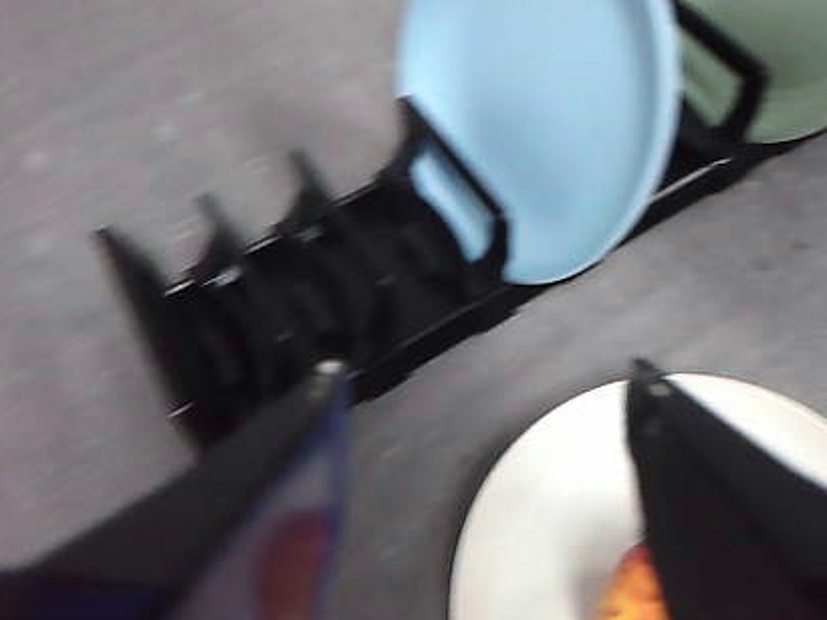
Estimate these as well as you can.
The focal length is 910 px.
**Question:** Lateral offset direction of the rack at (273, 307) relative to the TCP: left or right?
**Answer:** left

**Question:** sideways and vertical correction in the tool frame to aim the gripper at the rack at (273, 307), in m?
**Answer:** left by 0.114, down by 0.149

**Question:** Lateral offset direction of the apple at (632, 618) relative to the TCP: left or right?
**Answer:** right

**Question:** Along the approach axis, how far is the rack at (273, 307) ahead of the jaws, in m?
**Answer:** 0.323

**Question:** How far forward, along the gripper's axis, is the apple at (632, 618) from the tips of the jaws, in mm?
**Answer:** 151

